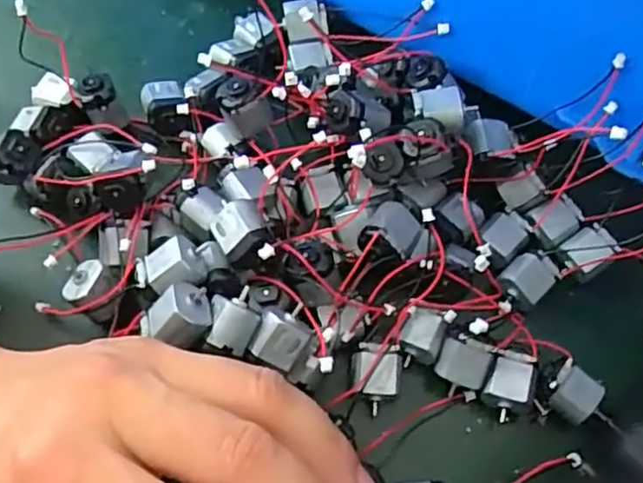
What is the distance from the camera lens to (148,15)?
344 mm

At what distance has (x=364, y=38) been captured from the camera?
0.300 metres

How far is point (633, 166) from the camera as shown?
270 mm

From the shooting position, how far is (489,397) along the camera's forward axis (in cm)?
25.6

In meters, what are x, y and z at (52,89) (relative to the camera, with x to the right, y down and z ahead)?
(-0.123, -0.069, 0.305)

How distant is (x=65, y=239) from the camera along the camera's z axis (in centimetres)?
26.3

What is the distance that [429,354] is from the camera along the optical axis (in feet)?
0.849

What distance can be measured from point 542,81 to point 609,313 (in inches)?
4.08

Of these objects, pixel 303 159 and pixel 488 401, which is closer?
pixel 488 401

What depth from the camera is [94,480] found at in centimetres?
14.5

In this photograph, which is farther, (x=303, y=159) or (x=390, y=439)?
(x=303, y=159)

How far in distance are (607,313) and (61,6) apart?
30.2 cm

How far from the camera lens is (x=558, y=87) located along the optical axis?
0.915 ft

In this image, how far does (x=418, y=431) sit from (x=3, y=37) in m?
0.265

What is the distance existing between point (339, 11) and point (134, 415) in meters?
0.213

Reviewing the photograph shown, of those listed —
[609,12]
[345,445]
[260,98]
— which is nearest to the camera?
[345,445]

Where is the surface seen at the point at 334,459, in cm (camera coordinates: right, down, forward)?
(0.3, 5.7, 17.4)

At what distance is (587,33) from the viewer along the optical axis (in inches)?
10.00

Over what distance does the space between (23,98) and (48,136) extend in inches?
1.40

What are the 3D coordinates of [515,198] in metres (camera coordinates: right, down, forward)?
(0.083, -0.018, 0.288)

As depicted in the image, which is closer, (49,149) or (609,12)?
(609,12)

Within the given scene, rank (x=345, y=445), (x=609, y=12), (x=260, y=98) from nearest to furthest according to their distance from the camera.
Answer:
(x=345, y=445) → (x=609, y=12) → (x=260, y=98)
